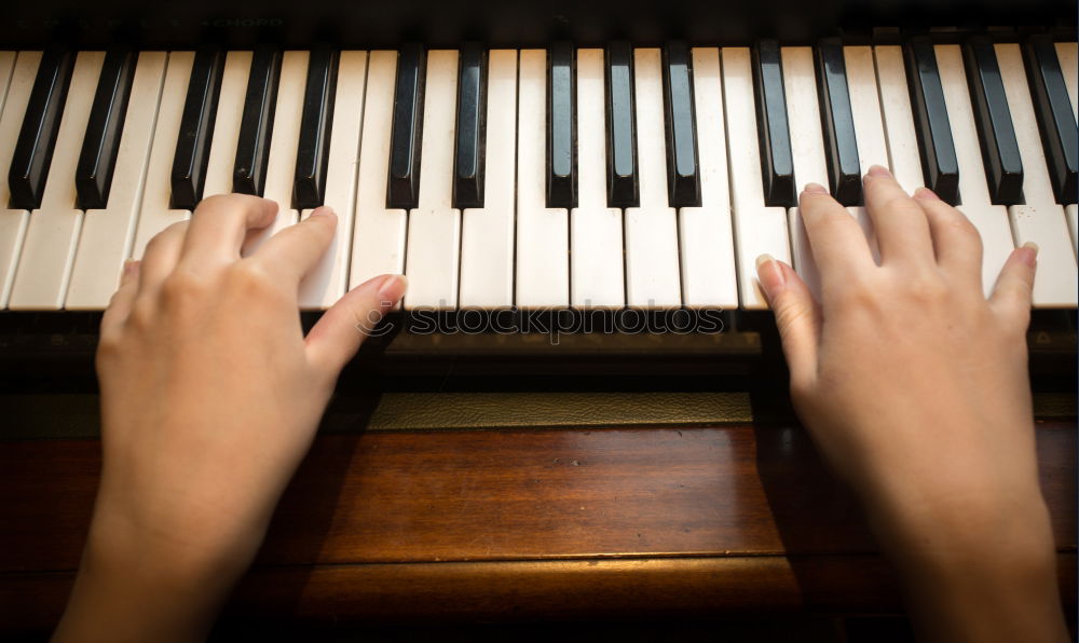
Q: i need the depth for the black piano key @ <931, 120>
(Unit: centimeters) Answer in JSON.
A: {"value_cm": 35.9}
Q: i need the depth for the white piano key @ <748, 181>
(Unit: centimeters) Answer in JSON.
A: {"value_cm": 35.3}
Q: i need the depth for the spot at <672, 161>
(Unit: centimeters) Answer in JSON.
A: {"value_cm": 35.2}
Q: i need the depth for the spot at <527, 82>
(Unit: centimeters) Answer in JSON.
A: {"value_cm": 37.7}
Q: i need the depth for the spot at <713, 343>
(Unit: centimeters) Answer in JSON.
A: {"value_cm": 34.1}
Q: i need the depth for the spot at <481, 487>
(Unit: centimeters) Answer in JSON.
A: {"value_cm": 33.2}
